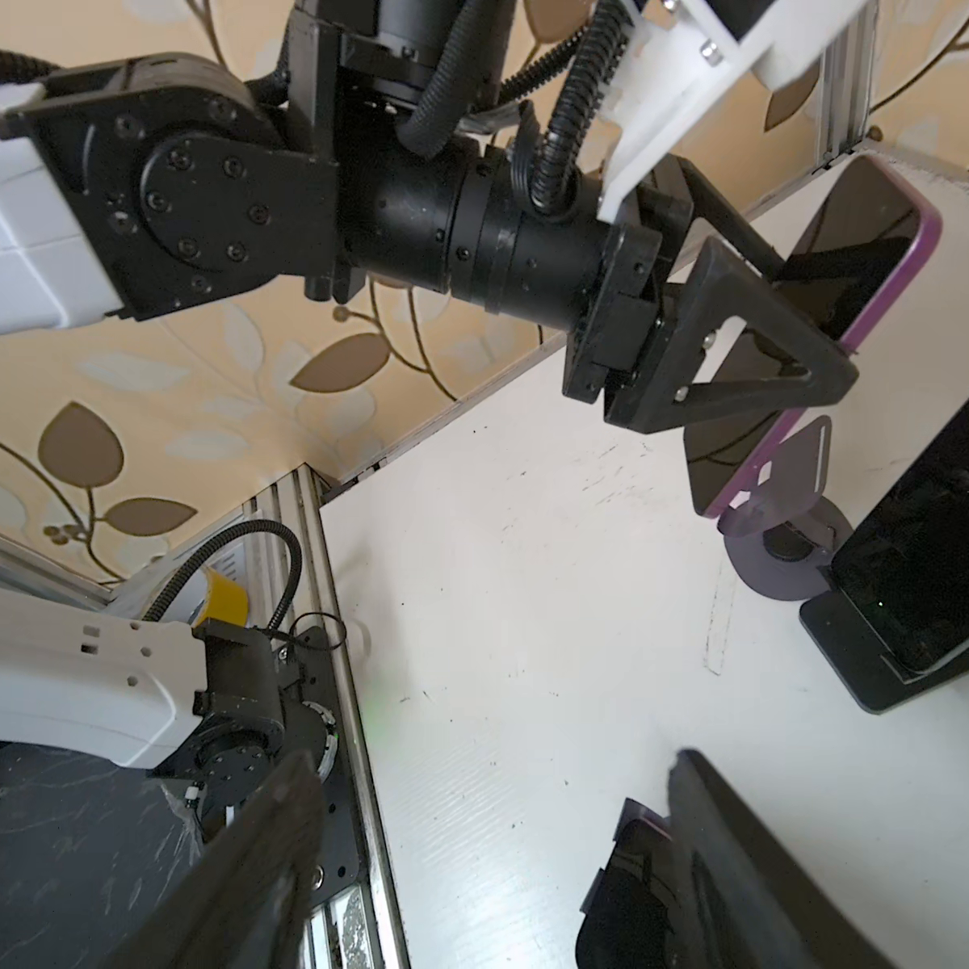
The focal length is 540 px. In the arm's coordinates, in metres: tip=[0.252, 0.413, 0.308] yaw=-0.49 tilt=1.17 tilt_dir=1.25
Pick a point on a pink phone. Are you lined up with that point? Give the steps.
Pink phone: at (871, 237)
Going straight down, the gripper lands at: (685, 895)
Gap right in the image: about 0.128 m
Gap up in the image: about 0.169 m
Image right, in the arm's axes = (cos(yaw), sin(yaw)) = (cos(-0.49), sin(-0.49)) = (0.882, -0.471)
Image up, in the arm's axes = (-sin(yaw), cos(yaw)) = (0.471, 0.882)
Move = gap right * image right + gap up * image up = 0.128 * (0.882, -0.471) + 0.169 * (0.471, 0.882) = (0.192, 0.089) m
Target = tip + move = (0.252, 0.413) + (0.192, 0.089) = (0.444, 0.502) m
Length of the move = sqrt(0.192^2 + 0.089^2) = 0.212 m
Lined up (within 0.02 m)? 0.212 >= 0.02, so no
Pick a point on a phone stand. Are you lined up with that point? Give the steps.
Phone stand: at (790, 506)
Going straight down, the gripper lands at: (685, 895)
Gap right in the image: about 0.103 m
Gap up in the image: about 0.165 m
Image right, in the arm's axes = (cos(yaw), sin(yaw)) = (cos(-0.49), sin(-0.49)) = (0.882, -0.471)
Image up, in the arm's axes = (-sin(yaw), cos(yaw)) = (0.471, 0.882)
Move = gap right * image right + gap up * image up = 0.103 * (0.882, -0.471) + 0.165 * (0.471, 0.882) = (0.169, 0.097) m
Target = tip + move = (0.252, 0.413) + (0.169, 0.097) = (0.421, 0.510) m
Length of the move = sqrt(0.169^2 + 0.097^2) = 0.195 m
Lined up (within 0.02 m)? 0.195 >= 0.02, so no
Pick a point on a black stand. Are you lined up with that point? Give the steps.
Black stand: at (833, 637)
Going straight down, the gripper lands at: (685, 895)
Gap right in the image: about 0.117 m
Gap up in the image: about 0.121 m
Image right, in the arm's axes = (cos(yaw), sin(yaw)) = (cos(-0.49), sin(-0.49)) = (0.882, -0.471)
Image up, in the arm's axes = (-sin(yaw), cos(yaw)) = (0.471, 0.882)
Move = gap right * image right + gap up * image up = 0.117 * (0.882, -0.471) + 0.121 * (0.471, 0.882) = (0.160, 0.052) m
Target = tip + move = (0.252, 0.413) + (0.160, 0.052) = (0.412, 0.465) m
Length of the move = sqrt(0.160^2 + 0.052^2) = 0.168 m
Lined up (within 0.02 m)? 0.168 >= 0.02, so no
